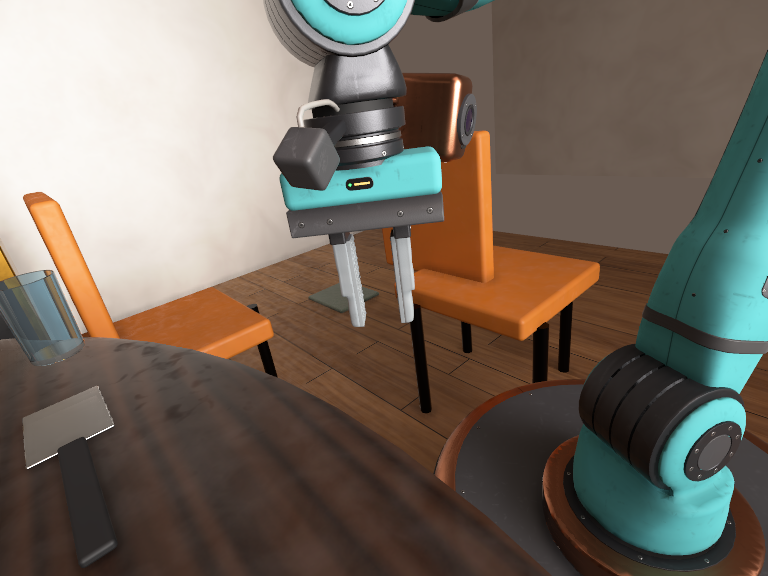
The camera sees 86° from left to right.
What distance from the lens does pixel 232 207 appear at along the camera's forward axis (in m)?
3.038

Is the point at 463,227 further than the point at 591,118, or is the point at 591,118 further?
the point at 591,118

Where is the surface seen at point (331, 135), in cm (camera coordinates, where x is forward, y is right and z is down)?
(23.4, -3.0, -8.7)

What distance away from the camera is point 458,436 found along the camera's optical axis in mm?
789

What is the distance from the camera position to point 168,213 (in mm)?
2760

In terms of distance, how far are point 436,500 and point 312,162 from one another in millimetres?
231

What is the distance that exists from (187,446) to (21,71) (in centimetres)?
280.1

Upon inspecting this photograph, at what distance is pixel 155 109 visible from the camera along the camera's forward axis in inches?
101.71

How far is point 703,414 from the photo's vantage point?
1.419ft

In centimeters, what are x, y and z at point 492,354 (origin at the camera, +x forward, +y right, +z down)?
(178.1, 47.3, 29.0)

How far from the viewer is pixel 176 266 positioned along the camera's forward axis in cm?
286.6

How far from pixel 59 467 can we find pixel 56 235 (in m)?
0.882

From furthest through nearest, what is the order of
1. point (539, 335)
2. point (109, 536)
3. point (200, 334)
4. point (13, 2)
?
point (13, 2) > point (200, 334) > point (539, 335) > point (109, 536)

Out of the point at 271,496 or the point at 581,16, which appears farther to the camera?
the point at 581,16

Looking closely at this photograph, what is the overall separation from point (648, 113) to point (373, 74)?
5053mm

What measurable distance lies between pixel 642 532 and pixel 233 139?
3127 mm

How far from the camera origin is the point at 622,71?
4214 mm

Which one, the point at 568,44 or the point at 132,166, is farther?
the point at 568,44

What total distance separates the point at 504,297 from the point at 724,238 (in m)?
0.779

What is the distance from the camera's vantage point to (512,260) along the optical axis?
1.450 meters

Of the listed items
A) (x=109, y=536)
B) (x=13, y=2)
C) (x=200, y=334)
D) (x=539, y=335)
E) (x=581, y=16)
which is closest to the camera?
(x=109, y=536)

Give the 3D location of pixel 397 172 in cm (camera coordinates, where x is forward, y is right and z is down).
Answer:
(27.4, 0.9, -7.7)

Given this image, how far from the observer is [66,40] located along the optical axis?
2240mm
